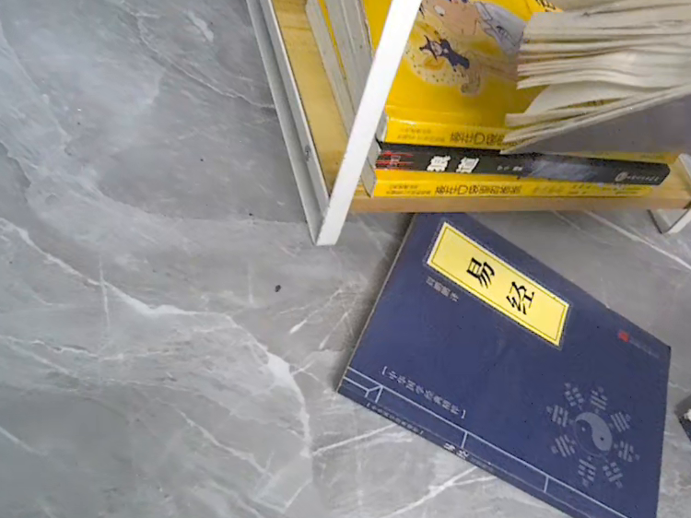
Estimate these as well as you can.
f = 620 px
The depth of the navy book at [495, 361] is thirty-five centimetres.
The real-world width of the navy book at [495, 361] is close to eighteen centimetres.
